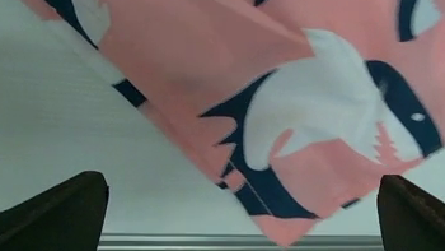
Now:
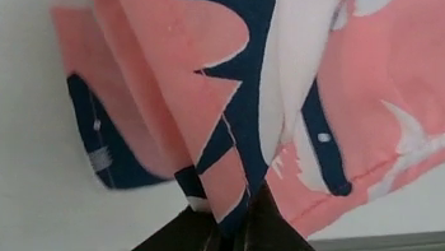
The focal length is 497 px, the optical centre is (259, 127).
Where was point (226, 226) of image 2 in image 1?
on the gripper
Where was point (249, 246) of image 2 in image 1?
on the gripper
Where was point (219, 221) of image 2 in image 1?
on the gripper
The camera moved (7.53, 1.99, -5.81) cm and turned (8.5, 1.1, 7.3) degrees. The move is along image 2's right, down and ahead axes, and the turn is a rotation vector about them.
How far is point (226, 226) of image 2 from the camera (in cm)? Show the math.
In image 1: it moves with the camera, so can't triangulate
Depth ~ 9.9 cm
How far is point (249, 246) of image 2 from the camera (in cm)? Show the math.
In image 1: it moves with the camera, so can't triangulate
Depth ~ 8.8 cm
